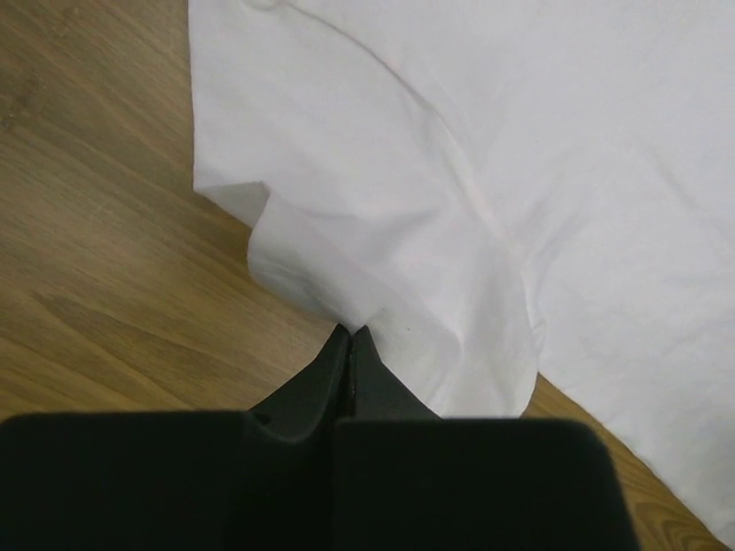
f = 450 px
From where the picture was taken, pixel (53, 172) is about 0.175 meters away.
Subtracting the depth of pixel (536, 251) from that of pixel (694, 445) gives 0.073 meters.
The difference in camera distance, pixel (617, 382) minus pixel (63, 76), is 0.109 meters.
